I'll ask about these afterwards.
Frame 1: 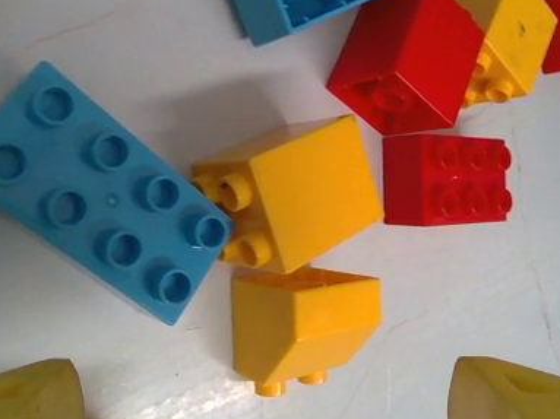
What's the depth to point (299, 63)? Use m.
Roughly 0.188 m.
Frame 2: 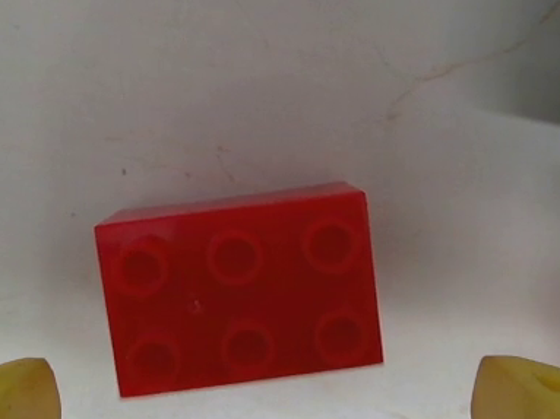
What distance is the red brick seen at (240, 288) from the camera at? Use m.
I'd estimate 0.100 m.
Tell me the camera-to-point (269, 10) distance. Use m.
Somewhere near 0.114 m.
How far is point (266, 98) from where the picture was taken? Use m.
0.116 m.
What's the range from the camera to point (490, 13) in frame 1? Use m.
It's roughly 0.201 m from the lens.
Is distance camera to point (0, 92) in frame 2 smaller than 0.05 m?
No
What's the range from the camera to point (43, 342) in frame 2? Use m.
Roughly 0.119 m from the viewpoint.
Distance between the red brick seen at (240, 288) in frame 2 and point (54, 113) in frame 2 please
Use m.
~0.053 m
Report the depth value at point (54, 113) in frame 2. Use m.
Estimated at 0.113 m.
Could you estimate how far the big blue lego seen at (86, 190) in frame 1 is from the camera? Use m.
Roughly 0.128 m from the viewpoint.
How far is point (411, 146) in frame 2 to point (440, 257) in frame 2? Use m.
0.024 m or so.
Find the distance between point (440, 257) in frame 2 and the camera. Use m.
Roughly 0.123 m.
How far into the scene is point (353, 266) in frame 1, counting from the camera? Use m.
That's 0.204 m.
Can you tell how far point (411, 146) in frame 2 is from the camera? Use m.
0.119 m or so.
